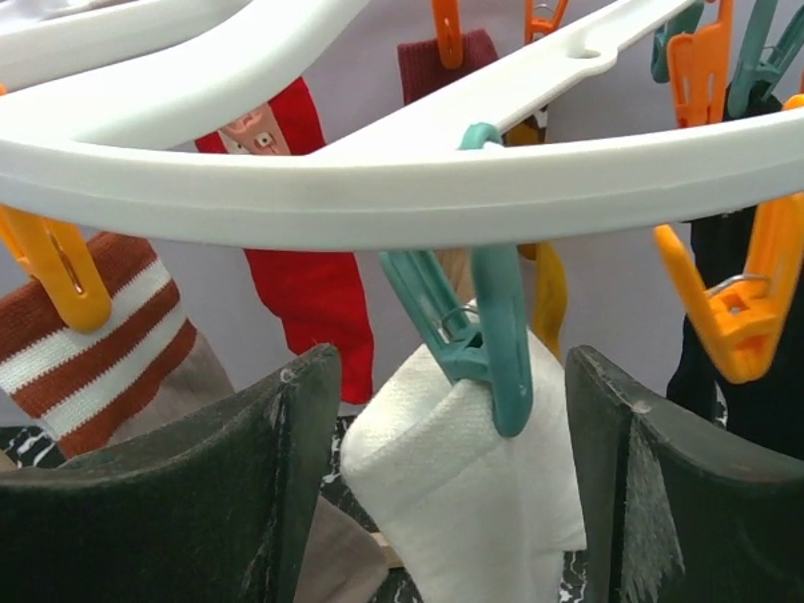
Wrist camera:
1. On a slide of this picture viewed from its printed side, which way from the teal plastic clothespin at (489, 328) is the rust-and-white striped sock at (72, 350), right or left?
a. right
b. left
b
2. If the rust-and-white striped sock at (72, 350) were spun around to face directly toward the teal plastic clothespin at (489, 328), which side of the picture would it be facing, right or left?
a. right
b. left
a
